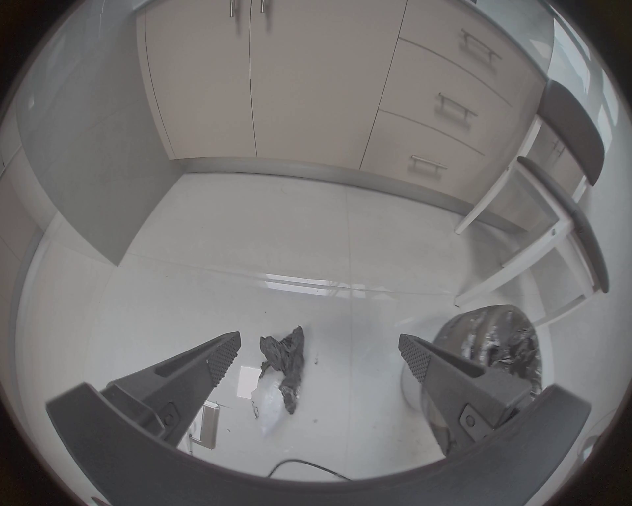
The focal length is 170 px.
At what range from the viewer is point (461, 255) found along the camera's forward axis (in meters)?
0.566

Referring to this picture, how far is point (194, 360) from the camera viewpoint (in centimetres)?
5.4

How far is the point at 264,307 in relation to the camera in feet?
1.286

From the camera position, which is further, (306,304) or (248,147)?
(248,147)

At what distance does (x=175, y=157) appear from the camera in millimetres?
522

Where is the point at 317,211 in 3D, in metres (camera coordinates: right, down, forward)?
(0.007, -0.146, 0.587)

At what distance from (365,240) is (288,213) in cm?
27.2

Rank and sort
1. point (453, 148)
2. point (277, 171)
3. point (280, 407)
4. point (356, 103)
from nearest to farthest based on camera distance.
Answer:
point (280, 407)
point (356, 103)
point (453, 148)
point (277, 171)

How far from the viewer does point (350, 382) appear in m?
0.319

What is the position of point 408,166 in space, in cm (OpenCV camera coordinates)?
(33.8, -31.3, 52.9)

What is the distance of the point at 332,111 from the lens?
410 mm

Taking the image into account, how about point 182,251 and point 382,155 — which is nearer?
point 182,251

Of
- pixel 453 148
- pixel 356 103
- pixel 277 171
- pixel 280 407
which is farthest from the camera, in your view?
pixel 277 171

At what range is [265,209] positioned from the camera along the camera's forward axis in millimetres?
566

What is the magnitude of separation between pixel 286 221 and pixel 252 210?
5.26 inches

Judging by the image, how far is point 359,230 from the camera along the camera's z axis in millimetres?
563

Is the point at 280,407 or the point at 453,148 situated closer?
the point at 280,407

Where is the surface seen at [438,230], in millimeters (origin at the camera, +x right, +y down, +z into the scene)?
(526, -99, 624)

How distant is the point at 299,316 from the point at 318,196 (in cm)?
44.2

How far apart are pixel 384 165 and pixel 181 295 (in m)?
0.757

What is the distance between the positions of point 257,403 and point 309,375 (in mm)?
124

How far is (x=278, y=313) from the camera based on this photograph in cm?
39.0

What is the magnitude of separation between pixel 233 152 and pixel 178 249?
1.276 ft
